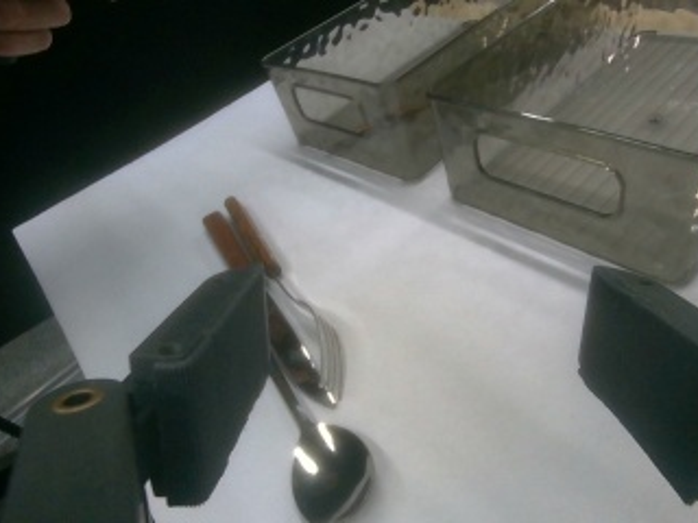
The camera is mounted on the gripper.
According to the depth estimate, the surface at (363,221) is 32.5 cm from the camera.
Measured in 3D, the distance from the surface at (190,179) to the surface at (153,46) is 68.7 cm.
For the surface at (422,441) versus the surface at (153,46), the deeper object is the surface at (153,46).
